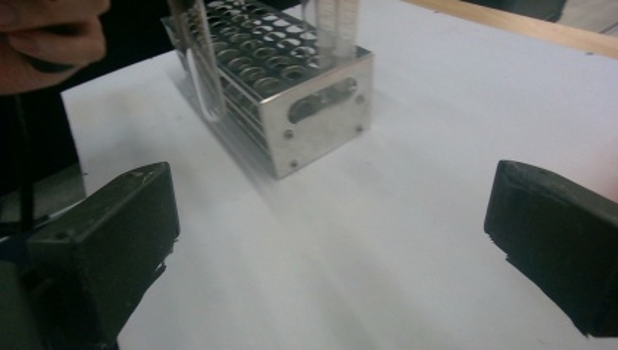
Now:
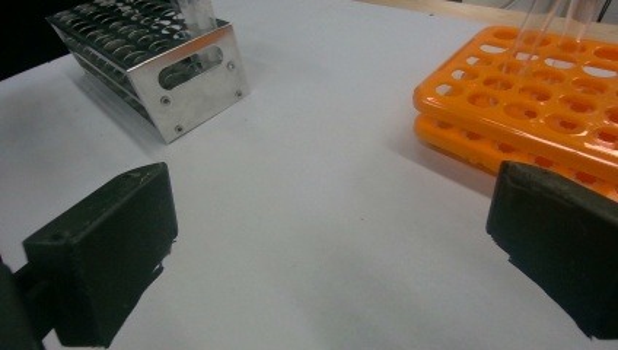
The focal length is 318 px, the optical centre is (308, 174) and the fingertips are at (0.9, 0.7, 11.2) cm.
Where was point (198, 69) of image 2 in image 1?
[326, 100]
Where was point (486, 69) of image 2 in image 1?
out of view
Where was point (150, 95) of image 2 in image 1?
[276, 129]
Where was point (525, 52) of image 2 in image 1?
out of view
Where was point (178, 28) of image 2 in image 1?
[311, 52]
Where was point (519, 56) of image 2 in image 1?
out of view
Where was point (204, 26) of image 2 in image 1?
[343, 54]
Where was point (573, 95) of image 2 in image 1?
out of view
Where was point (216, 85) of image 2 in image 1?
[341, 119]
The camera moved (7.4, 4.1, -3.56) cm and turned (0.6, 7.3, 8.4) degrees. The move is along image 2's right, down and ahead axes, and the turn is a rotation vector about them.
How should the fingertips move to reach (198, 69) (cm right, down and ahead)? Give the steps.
Match in image 1: (326, 100)
Lens distortion: small
Without the rotation = (326, 100) rotated by (-0.6, -7.3, -8.4) degrees = (275, 104)
Parallax in x = 275 - 198 = 77 px
Pixels from centre = 275 - 308 = -33 px
Depth = (focal length * move right - pixels from centre * move ahead) / parallax = (318 * 7.4 - (-33) * (-3.56)) / 77 = (2353.2 - 117.48) / 77 = 2235.72 / 77 = 29.0 cm
Right of the camera = (x - centre x) * depth / focal length = (198 - 308) * 29.0 / 318 = -10.0 cm
Down from the camera = (y - centre y) * depth / focal length = (69 - 174) * 29.0 / 318 = -9.6 cm
From the fingertips = (right, down, depth) - fingertips = (-10.0, -9.6, 29.0) - (0.9, 0.7, 11.2) = (-10.9, -10.3, 17.8) cm
Would the fingertips close on that exact spot? no
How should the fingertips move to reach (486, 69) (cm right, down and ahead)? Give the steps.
Match in image 1: out of view, so can't triangulate
Depth ~ 22.1 cm
Right of the camera ~ 12.5 cm
Down from the camera ~ -7.4 cm
From the fingertips = (right, down, depth) - fingertips = (12.5, -7.4, 22.1) - (0.9, 0.7, 11.2) = (11.6, -8.1, 10.9) cm
Would the fingertips close on that exact spot? no
